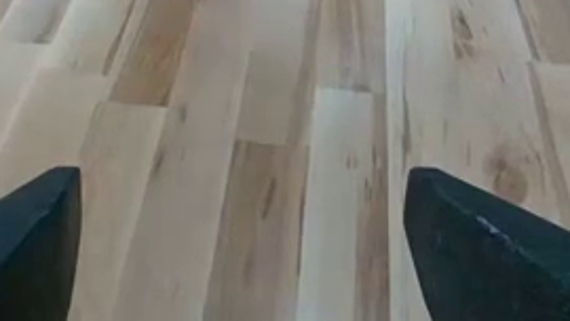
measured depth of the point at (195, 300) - 34.1 centimeters
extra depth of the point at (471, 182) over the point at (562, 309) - 32.3 centimeters
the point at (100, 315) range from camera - 33.2 centimeters
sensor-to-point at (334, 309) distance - 34.6 centimeters
